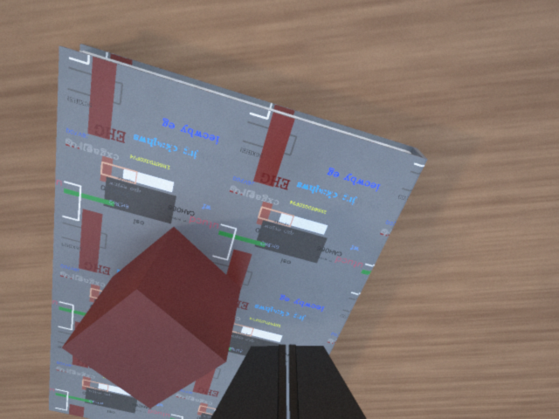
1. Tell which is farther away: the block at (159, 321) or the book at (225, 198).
the book
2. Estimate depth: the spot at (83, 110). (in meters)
0.136 m
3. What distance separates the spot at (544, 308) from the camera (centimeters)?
18.9 cm
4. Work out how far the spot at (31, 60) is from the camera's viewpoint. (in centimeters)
14.4 cm
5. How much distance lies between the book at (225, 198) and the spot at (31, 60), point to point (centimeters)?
9.1 cm
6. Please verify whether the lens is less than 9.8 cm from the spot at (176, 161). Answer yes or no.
no
